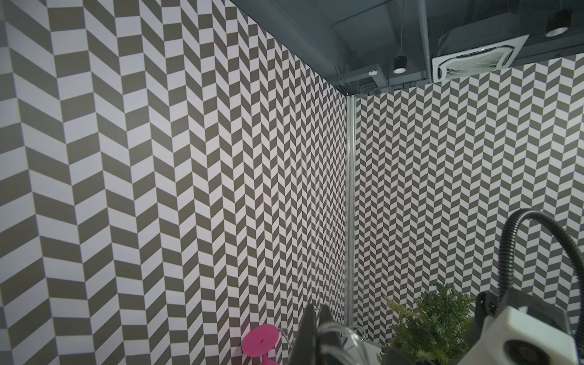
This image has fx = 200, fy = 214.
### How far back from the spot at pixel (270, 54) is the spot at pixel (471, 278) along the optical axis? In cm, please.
About 22.6 cm

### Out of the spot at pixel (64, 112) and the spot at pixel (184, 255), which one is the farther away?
The spot at pixel (184, 255)

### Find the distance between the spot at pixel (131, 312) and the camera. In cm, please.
About 26.6 cm

